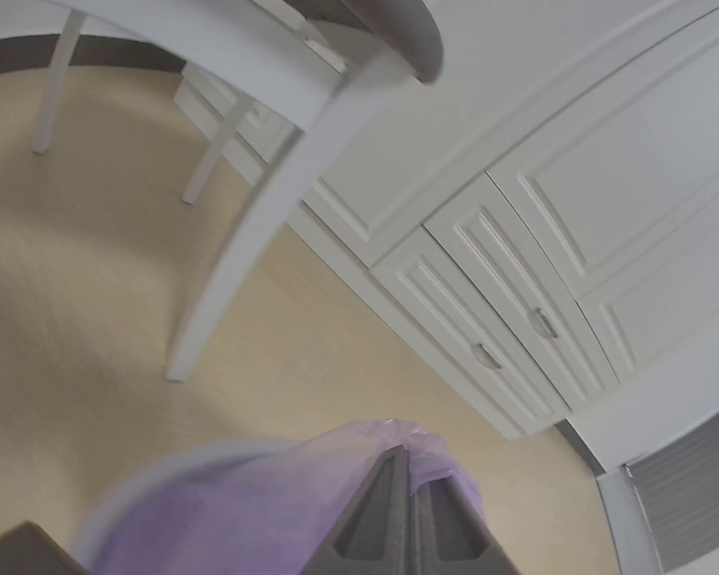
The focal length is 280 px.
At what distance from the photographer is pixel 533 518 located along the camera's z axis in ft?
2.016

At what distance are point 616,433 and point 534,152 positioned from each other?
203.1 cm

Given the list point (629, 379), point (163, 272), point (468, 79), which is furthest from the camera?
point (629, 379)

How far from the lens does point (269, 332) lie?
0.493 meters

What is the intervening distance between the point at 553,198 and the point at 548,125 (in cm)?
15.7

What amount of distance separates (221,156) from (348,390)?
695 millimetres

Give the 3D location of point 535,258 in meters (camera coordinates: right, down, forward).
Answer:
(0.401, -0.074, 0.560)

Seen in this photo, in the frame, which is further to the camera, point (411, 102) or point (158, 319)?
point (411, 102)

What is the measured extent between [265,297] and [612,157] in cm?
78.9

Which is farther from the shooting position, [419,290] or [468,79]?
[419,290]

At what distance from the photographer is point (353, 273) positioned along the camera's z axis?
0.746 meters

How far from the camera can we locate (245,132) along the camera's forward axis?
0.661 meters

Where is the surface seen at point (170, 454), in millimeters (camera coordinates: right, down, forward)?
(-231, 188, 265)

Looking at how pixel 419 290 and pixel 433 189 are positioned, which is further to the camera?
pixel 419 290

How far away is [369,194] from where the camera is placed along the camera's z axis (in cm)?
63.6

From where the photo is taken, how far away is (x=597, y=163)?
17.25 inches

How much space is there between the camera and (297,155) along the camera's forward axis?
0.164 meters

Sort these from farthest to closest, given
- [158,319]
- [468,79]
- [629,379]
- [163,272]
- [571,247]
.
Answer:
[629,379] > [571,247] > [468,79] > [163,272] > [158,319]

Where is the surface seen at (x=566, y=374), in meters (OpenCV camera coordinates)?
(0.599, 0.250, 0.645)

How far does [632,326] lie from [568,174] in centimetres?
47.0

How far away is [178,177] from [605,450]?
8.834 ft

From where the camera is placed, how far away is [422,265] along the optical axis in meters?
0.665

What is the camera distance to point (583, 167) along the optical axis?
45.4 cm
